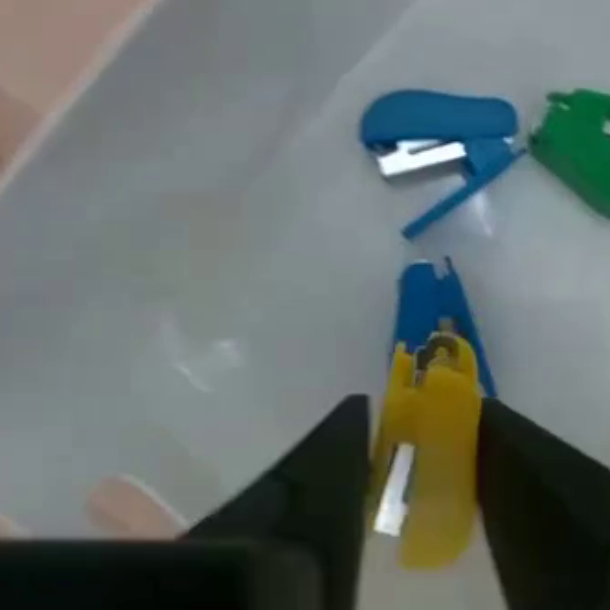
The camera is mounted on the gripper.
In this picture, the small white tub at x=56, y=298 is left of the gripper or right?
My answer: left.
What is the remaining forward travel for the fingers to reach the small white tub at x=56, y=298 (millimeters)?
The small white tub at x=56, y=298: 25 mm.
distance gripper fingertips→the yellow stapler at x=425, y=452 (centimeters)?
0.9 cm.
